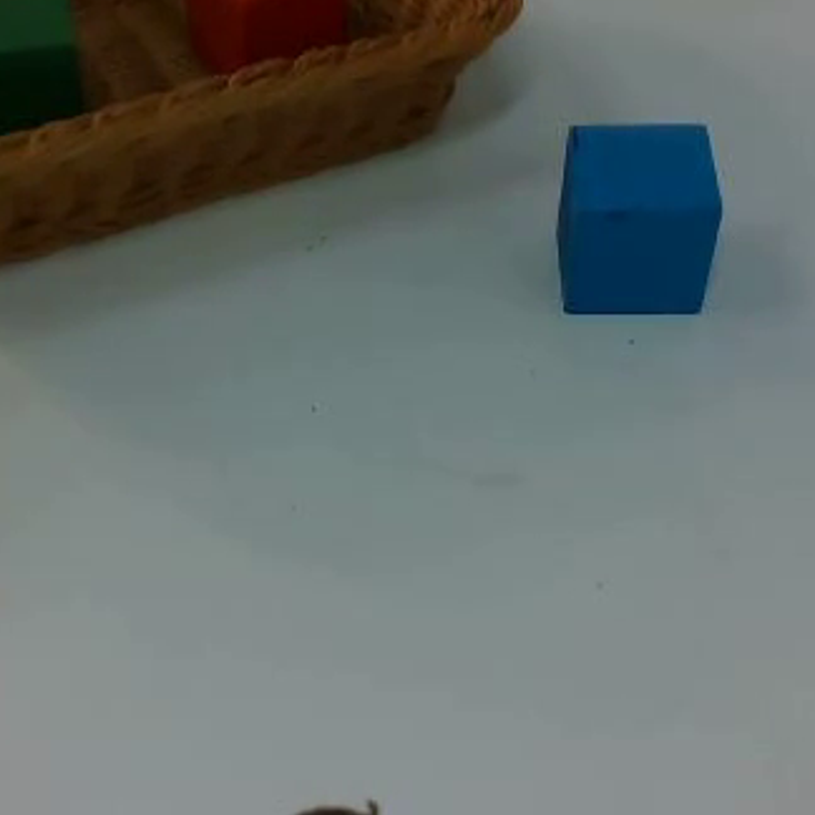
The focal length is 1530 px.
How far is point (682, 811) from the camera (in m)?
0.430
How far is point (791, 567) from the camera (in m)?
0.486
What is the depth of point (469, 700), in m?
0.457
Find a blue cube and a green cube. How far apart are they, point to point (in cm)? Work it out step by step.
Blue cube: pixel (640, 199), depth: about 52.8 cm
Green cube: pixel (8, 36), depth: about 58.1 cm
Gap across the image: about 23.7 cm
Depth gap = 58.1 - 52.8 = 5.3 cm
Straight-line distance = sqrt(gap across the image^2 + depth gap^2) = sqrt(23.7^2 + 5.3^2) = 24.3 cm
